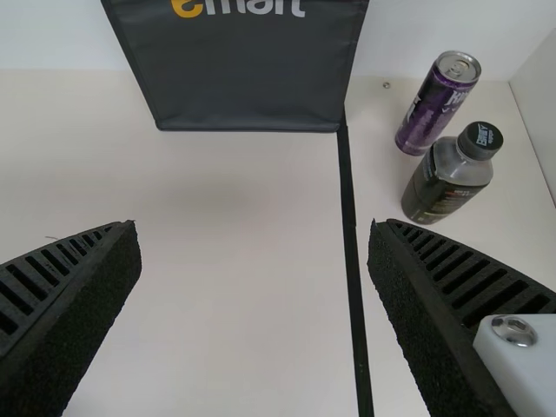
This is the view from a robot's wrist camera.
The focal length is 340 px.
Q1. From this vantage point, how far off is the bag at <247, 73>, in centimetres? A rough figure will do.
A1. 46

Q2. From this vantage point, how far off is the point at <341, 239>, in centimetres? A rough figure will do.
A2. 47

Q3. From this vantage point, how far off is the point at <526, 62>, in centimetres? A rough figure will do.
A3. 57

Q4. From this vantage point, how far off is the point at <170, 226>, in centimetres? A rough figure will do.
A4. 47

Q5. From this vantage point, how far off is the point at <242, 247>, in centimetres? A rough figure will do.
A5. 46

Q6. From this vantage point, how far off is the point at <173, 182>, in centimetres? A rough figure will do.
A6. 50

